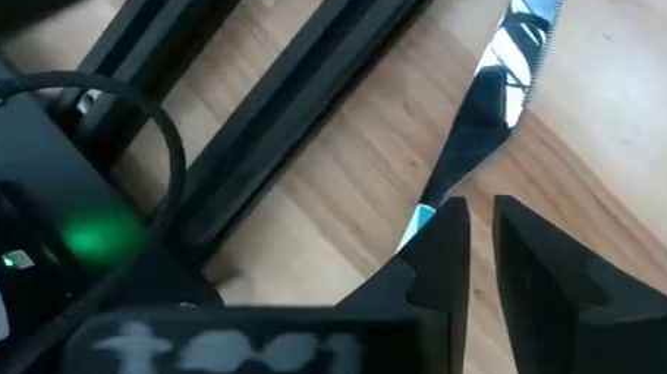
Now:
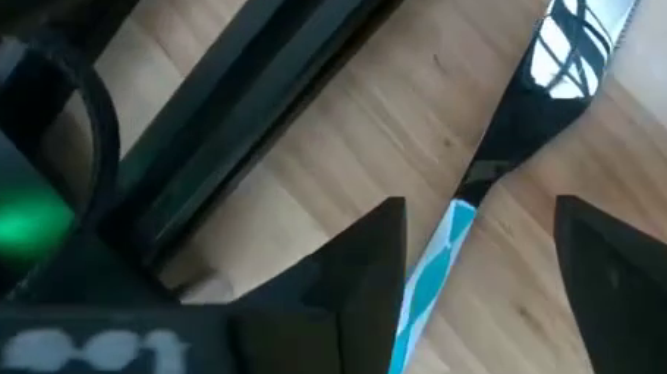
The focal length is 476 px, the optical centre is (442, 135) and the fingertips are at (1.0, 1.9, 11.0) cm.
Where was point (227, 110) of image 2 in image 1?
[256, 144]
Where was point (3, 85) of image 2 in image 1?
[92, 130]
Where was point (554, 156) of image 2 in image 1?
[491, 169]
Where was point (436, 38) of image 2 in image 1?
[403, 88]
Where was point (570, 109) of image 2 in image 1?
[500, 133]
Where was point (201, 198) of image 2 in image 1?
[230, 215]
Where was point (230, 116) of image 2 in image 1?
[255, 150]
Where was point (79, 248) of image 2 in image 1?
[153, 253]
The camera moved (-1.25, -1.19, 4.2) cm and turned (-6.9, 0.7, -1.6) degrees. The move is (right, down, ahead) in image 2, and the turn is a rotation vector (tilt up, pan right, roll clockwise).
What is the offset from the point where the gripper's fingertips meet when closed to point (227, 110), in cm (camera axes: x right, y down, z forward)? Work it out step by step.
Same point in image 1: (256, 144)
Lens distortion: small
With the camera's turn undone = (256, 144) rotated by (6.9, -0.7, 1.6) degrees = (249, 81)
Disparity in y = 81 - 110 = -29 px
Pixels from centre = 81 - 135 = -54 px
Depth = (focal length * move down - pixels from centre * move ahead) / disparity = (476 * (-1.19) - (-54) * 4.2) / (-29) = (-566.44 - (-226.8)) / (-29) = -339.64 / (-29) = 11.7 cm
Right of the camera = (x - centre x) * depth / focal length = (227 - 442) * 11.7 / 476 = -5.3 cm
Down from the camera = (y - centre y) * depth / focal length = (110 - 135) * 11.7 / 476 = -0.6 cm
From the fingertips = (right, down, depth) - fingertips = (-5.3, -0.6, 11.7) - (1.0, 1.9, 11.0) = (-6.3, -2.5, 0.7) cm
Would closing now pinch that exact spot? no
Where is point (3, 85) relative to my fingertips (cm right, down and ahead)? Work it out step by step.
Same point in image 1: (92, 130)
Lens distortion: small
With the camera's turn undone = (92, 130) rotated by (6.9, -0.7, 1.6) degrees = (81, 62)
Disparity in x = 81 - 3 = 78 px
Pixels from centre = 81 - 442 = -361 px
Depth = (focal length * move right - pixels from centre * move ahead) / disparity = (476 * (-1.25) - (-361) * 4.2) / 78 = (-595 - (-1516.2)) / 78 = 921.2 / 78 = 11.8 cm
Right of the camera = (x - centre x) * depth / focal length = (3 - 442) * 11.8 / 476 = -10.9 cm
Down from the camera = (y - centre y) * depth / focal length = (85 - 135) * 11.8 / 476 = -1.2 cm
From the fingertips = (right, down, depth) - fingertips = (-10.9, -1.2, 11.8) - (1.0, 1.9, 11.0) = (-11.9, -3.1, 0.8) cm
Would closing now pinch that exact spot? no
